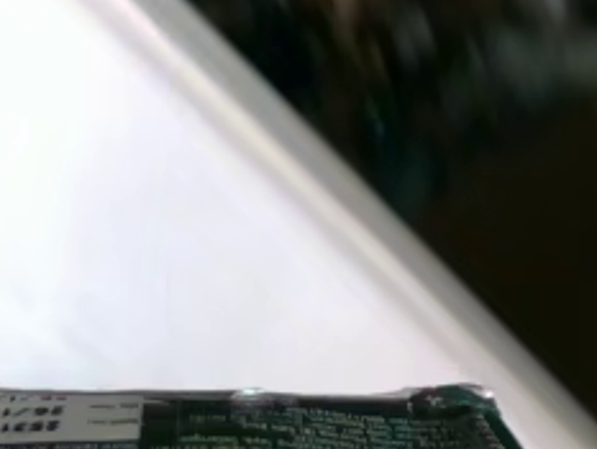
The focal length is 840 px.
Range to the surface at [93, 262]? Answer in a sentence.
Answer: The surface at [93, 262] sits about 56.9cm away.
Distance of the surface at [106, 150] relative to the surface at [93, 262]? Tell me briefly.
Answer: ~9.8cm
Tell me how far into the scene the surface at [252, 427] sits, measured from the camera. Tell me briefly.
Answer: Depth: 7.8cm.
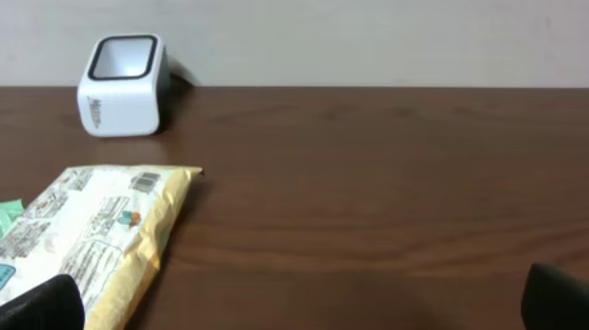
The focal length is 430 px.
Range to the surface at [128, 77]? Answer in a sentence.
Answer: The surface at [128, 77] sits about 47.9cm away.
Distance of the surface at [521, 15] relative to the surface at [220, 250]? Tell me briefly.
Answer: ~46.4cm
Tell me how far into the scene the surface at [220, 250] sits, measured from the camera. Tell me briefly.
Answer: Depth: 34.2cm.
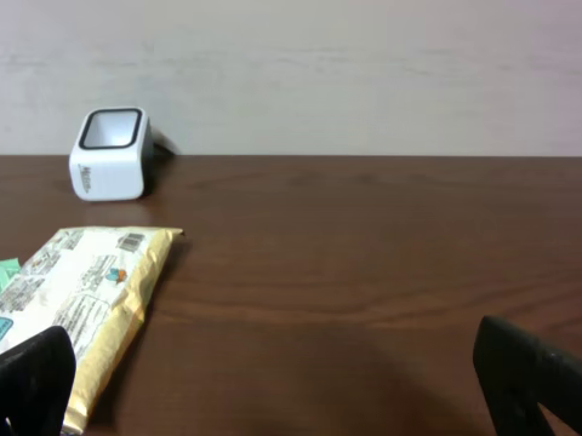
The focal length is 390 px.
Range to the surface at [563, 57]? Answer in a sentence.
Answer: The surface at [563, 57] sits about 51.6cm away.
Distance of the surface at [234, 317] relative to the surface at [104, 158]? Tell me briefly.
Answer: ~26.3cm
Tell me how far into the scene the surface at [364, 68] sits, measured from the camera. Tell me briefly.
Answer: Depth: 52.7cm.
